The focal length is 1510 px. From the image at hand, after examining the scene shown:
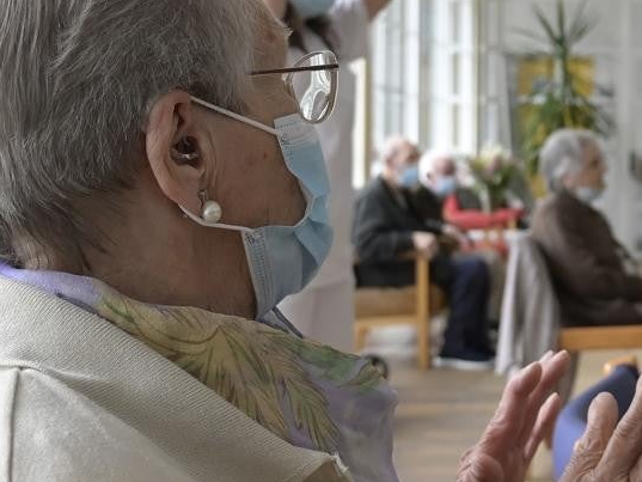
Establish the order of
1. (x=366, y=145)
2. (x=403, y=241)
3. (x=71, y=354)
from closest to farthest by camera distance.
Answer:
(x=71, y=354), (x=403, y=241), (x=366, y=145)

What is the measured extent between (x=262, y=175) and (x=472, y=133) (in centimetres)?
1399

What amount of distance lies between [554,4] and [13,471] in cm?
1508

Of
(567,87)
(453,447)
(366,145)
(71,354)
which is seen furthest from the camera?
(567,87)

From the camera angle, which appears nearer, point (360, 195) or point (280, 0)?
point (280, 0)

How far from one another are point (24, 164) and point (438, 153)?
9.12 metres

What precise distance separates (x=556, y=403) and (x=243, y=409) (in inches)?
16.7

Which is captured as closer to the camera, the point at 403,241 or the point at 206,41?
the point at 206,41

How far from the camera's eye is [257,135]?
3.89ft

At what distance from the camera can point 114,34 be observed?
1082 mm

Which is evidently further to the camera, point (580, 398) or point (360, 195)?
point (360, 195)

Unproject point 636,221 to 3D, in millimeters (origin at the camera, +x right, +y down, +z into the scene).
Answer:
(3327, -199, 15703)

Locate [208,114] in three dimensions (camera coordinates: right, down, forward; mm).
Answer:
(-84, -96, 1148)

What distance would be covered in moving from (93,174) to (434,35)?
41.3 ft

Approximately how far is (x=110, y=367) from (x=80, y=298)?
8 centimetres

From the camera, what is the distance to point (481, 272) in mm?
7519

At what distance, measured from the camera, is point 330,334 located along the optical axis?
11.2 ft

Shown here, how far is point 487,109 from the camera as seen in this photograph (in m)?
15.5

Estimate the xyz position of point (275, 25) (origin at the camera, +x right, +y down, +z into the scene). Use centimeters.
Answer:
(-4, -18, 124)

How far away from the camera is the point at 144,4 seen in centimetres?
110

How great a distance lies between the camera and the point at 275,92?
1.21 meters

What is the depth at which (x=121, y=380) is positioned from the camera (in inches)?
40.6

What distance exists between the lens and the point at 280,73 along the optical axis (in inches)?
48.0
